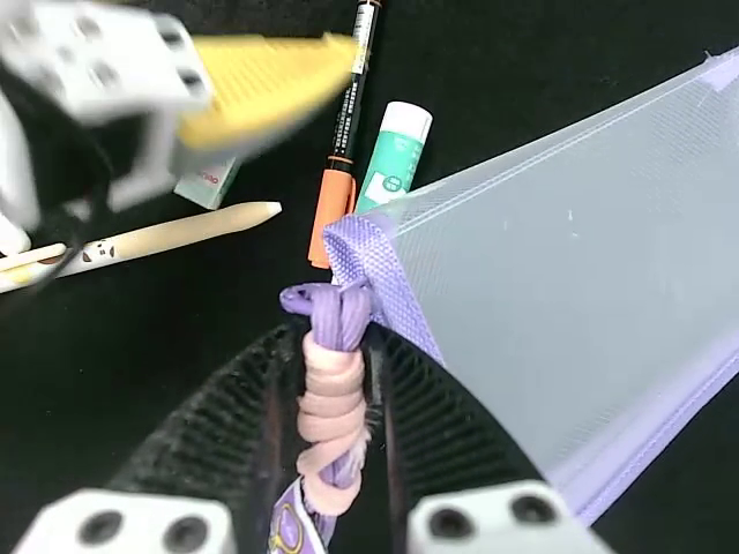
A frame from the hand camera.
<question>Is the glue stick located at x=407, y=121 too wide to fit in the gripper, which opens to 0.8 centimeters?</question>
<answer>yep</answer>
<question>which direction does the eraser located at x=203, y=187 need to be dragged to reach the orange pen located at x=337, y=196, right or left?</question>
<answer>right</answer>
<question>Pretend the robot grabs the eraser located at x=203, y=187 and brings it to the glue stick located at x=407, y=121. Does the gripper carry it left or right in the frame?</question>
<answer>right</answer>
